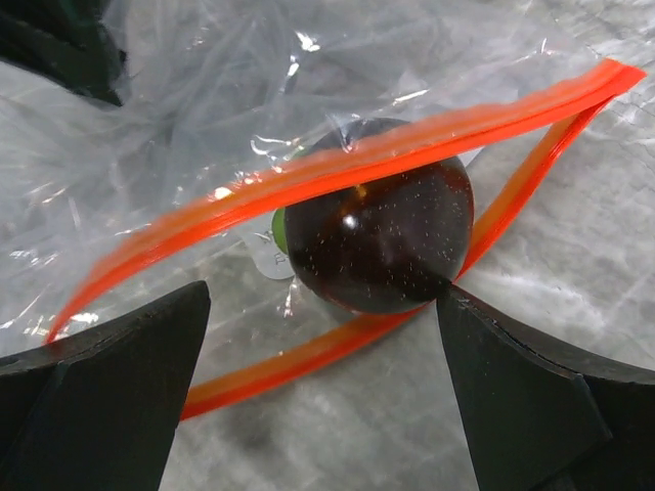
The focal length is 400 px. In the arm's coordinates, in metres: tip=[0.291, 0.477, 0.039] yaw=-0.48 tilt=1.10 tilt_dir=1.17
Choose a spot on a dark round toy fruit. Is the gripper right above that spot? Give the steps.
Dark round toy fruit: at (379, 246)
Where the gripper would land: (321, 293)
Gap right in the image: about 0.023 m
Gap up in the image: about 0.012 m
Image right, in the arm's axes = (cos(yaw), sin(yaw)) = (cos(-0.48), sin(-0.48)) = (0.887, -0.462)
Image up, in the arm's axes = (-sin(yaw), cos(yaw)) = (0.462, 0.887)
Move = gap right * image right + gap up * image up = 0.023 * (0.887, -0.462) + 0.012 * (0.462, 0.887) = (0.026, 0.000) m
New position = tip + move = (0.291, 0.477) + (0.026, 0.000) = (0.317, 0.477) m
Length of the move = sqrt(0.026^2 + 0.000^2) = 0.026 m
Lined up (within 0.02 m)? 0.026 >= 0.02, so no
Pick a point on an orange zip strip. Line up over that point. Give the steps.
Orange zip strip: at (440, 137)
Where the gripper would land: (321, 293)
Gap right in the image: about 0.044 m
Gap up in the image: about 0.046 m
Image right, in the arm's axes = (cos(yaw), sin(yaw)) = (cos(-0.48), sin(-0.48)) = (0.887, -0.462)
Image up, in the arm's axes = (-sin(yaw), cos(yaw)) = (0.462, 0.887)
Move = gap right * image right + gap up * image up = 0.044 * (0.887, -0.462) + 0.046 * (0.462, 0.887) = (0.060, 0.020) m
New position = tip + move = (0.291, 0.477) + (0.060, 0.020) = (0.351, 0.497) m
Length of the move = sqrt(0.060^2 + 0.020^2) = 0.063 m
Lined up already (within 0.02 m)? 0.063 >= 0.02, so no
